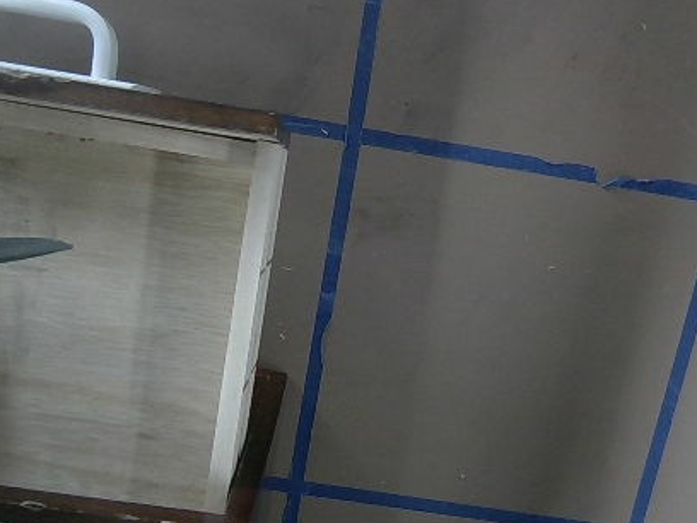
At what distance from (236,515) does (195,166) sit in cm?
15.8

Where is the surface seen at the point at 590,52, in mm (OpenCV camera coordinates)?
(145, -126, 475)

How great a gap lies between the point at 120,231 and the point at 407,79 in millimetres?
202

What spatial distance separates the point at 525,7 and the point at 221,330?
0.264m

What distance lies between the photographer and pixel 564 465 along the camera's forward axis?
20.68 inches

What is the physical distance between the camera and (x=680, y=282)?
500 mm

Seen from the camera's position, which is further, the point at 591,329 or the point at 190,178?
the point at 591,329

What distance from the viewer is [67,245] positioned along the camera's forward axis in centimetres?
37.4

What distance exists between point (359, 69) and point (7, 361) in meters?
0.255

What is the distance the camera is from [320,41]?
47.8cm

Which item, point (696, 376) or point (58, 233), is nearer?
point (58, 233)

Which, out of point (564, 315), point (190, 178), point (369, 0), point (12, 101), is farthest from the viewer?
point (564, 315)

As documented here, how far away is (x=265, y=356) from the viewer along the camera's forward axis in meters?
0.515

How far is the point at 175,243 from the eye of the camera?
1.227ft

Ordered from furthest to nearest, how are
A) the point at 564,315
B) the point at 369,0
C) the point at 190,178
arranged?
1. the point at 564,315
2. the point at 369,0
3. the point at 190,178

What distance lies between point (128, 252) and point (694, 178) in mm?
341

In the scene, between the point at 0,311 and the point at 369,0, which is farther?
the point at 369,0

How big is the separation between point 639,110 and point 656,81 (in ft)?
0.064

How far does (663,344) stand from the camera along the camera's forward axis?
0.508m

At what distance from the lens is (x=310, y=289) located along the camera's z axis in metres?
0.506

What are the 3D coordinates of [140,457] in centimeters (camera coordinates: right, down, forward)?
(-10.1, 9.5, 38.6)

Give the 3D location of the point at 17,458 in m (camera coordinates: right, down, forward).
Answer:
(-0.161, 0.096, 0.388)

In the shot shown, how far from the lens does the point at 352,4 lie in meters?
0.474
